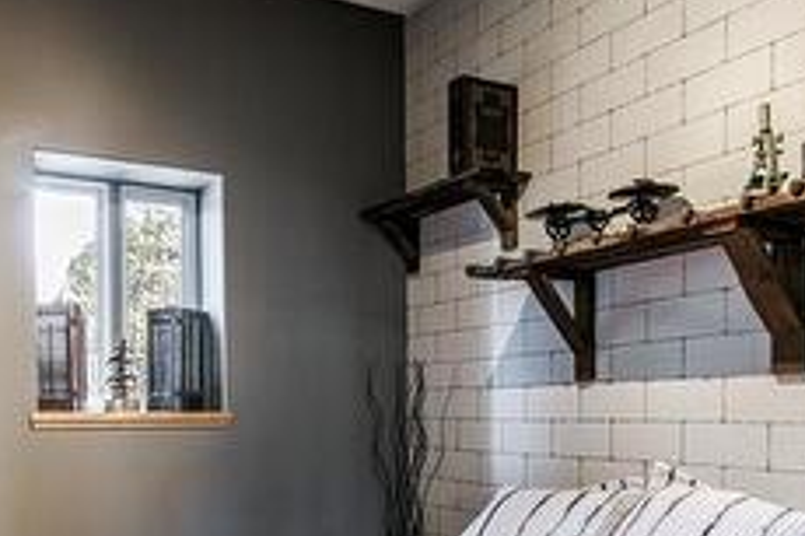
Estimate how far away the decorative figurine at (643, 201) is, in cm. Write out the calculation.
Endpoints: (607, 195), (679, 195)
Real size ≈ 24.0 cm
Size in pixels = 679 - 607 = 72 px
Focal length ≈ 880 px
Depth = focal length · real size / size in pixels = 880 · 24.0 / 72 = 293.3 cm
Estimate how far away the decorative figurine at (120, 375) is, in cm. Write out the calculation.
Endpoints: (122, 339), (122, 411)
Real size ≈ 33.1 cm
Size in pixels = 411 - 339 = 72 px
Depth = focal length · real size / size in pixels = 880 · 33.1 / 72 = 404.6 cm
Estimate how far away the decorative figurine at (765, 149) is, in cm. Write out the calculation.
Endpoints: (768, 102), (755, 194)
Real size ≈ 27.9 cm
Size in pixels = √((768 - 755)² + (194 - 102)²) = 93 px
Depth = focal length · real size / size in pixels = 880 · 27.9 / 93 = 264.0 cm
